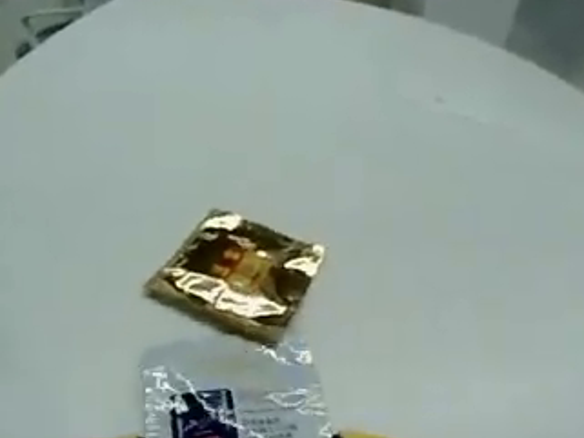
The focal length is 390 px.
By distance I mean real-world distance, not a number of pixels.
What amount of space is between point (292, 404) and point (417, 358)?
6.2 centimetres

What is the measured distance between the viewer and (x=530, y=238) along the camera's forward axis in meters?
0.240

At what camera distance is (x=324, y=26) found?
0.540 meters

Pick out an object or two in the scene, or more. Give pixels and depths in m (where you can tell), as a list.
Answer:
- table [463, 191]: 0.260 m
- clear sachet [231, 418]

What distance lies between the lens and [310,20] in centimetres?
55.4

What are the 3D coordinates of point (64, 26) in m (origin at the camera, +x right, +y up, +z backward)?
(-0.874, 0.839, -1.238)

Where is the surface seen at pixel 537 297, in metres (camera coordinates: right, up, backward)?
(0.154, -0.040, -0.199)

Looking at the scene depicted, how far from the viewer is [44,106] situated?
270 millimetres

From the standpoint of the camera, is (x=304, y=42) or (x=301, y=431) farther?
(x=304, y=42)

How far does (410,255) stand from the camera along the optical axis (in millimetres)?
202

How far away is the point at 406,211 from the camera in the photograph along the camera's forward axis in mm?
230

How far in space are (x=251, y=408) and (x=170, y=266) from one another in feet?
0.248

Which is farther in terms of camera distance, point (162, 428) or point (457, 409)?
point (457, 409)

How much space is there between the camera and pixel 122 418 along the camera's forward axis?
0.376ft

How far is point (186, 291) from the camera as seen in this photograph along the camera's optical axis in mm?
159

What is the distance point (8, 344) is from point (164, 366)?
0.071m

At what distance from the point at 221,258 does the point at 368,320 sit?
0.240 ft
